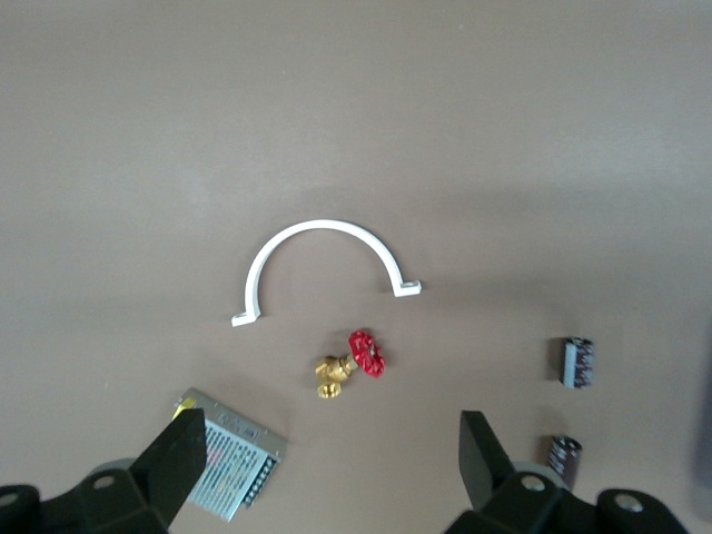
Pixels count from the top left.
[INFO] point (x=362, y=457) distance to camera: 0.498 m.
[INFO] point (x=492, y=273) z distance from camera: 0.452 m.
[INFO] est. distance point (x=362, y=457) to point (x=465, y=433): 0.393 m.
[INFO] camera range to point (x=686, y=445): 0.477 m.
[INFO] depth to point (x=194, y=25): 0.422 m.
